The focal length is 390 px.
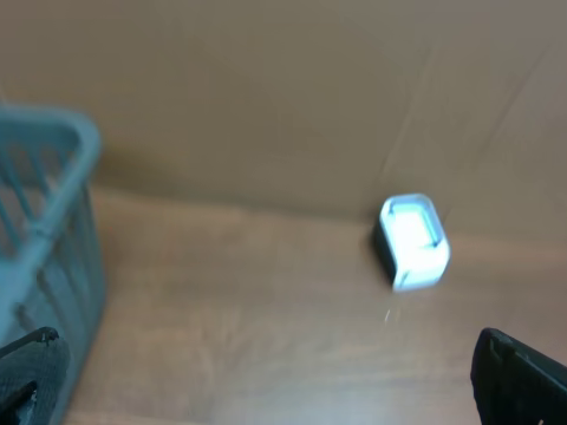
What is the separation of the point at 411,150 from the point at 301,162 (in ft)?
0.58

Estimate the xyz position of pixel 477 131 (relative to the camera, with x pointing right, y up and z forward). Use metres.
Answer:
(0.293, 0.123, 0.592)

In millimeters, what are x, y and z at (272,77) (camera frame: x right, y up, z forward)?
(-17, 194, 549)

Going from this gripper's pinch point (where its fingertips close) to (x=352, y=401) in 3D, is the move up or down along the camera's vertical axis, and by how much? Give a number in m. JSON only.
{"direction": "down", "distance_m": 0.215}

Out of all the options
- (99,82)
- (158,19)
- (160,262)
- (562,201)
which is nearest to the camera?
(158,19)

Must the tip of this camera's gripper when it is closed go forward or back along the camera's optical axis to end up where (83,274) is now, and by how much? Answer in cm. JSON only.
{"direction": "forward", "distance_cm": 31.9}

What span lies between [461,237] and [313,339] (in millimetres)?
377

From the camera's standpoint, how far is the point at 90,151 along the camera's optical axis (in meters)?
0.34

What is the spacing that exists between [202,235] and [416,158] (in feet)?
1.26

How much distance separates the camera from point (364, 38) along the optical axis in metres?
0.50

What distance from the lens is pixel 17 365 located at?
7.3 cm

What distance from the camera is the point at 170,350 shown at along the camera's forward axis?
0.52 meters

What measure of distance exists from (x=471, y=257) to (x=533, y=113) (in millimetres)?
272

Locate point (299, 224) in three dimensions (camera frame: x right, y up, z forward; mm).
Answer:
(29, -23, 725)

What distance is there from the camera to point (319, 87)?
1.827 ft

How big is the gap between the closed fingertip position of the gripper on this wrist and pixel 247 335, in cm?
48.4

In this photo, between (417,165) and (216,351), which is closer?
(216,351)

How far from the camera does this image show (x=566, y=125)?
22.75 inches

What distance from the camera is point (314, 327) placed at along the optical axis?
57.7 cm

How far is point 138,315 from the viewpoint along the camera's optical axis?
1.818 ft

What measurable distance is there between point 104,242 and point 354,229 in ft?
1.48

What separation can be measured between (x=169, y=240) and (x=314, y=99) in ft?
1.11

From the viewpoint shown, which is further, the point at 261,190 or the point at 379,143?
the point at 261,190

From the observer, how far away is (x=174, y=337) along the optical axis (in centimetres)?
53.9

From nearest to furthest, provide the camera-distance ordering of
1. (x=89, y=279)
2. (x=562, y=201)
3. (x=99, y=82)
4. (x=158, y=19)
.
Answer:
(x=89, y=279)
(x=158, y=19)
(x=99, y=82)
(x=562, y=201)

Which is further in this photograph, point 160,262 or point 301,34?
point 160,262

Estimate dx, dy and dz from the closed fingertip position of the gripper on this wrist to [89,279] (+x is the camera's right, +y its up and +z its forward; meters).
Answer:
(-0.225, -0.045, 0.346)
